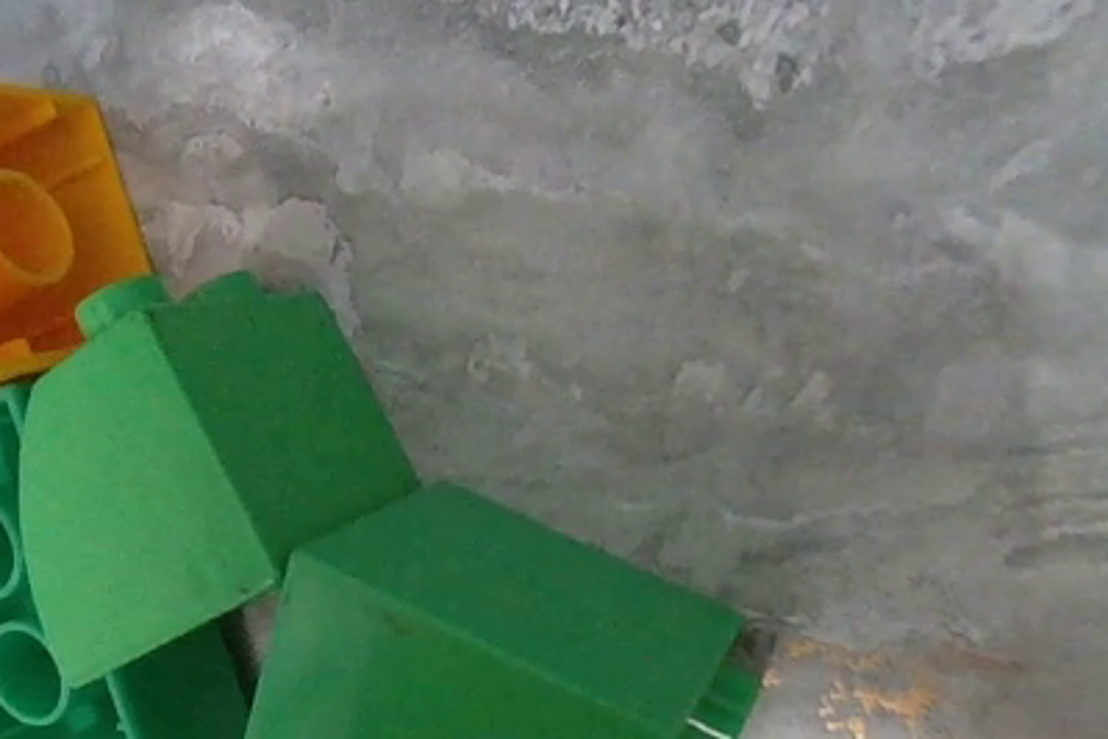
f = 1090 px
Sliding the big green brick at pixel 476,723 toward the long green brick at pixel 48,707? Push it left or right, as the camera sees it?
left
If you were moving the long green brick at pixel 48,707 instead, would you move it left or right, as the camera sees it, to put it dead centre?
right
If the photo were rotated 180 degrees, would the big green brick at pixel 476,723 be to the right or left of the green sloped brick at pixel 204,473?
left
